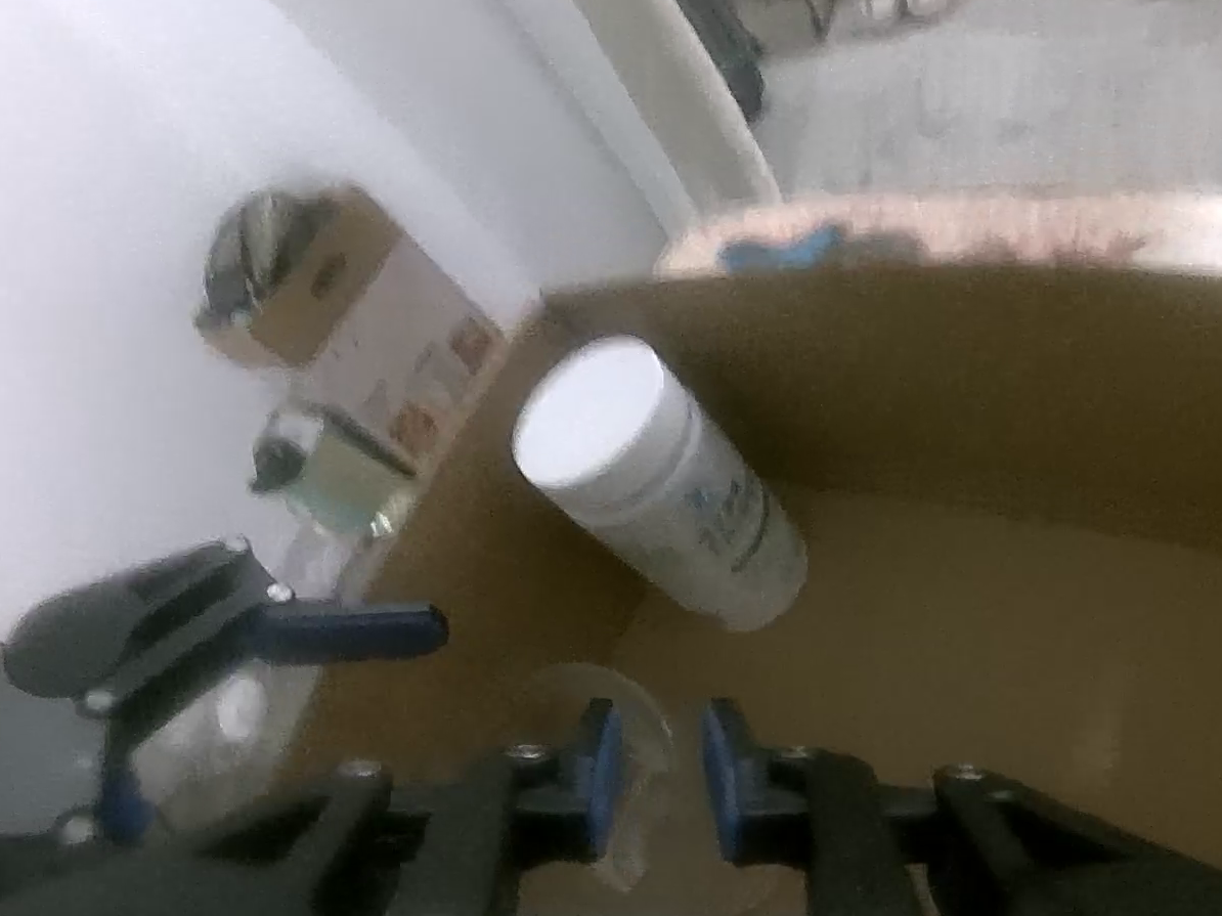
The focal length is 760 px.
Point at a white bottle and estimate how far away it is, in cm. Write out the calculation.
Pixel: (657, 485)
Endpoints: (605, 547), (728, 438)
Size in pixels = √((728 - 605)² + (547 - 438)²) = 164 px
Real size ≈ 4.9 cm
Distance = focal length × real size / size in pixels = 760 × 4.9 / 164 = 22.7 cm
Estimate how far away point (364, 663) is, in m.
0.229
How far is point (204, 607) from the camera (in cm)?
19.8
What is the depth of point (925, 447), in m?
0.237
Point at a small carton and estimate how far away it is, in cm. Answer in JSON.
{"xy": [340, 311], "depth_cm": 111.8}
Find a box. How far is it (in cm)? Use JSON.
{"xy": [1056, 403], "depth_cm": 18.7}
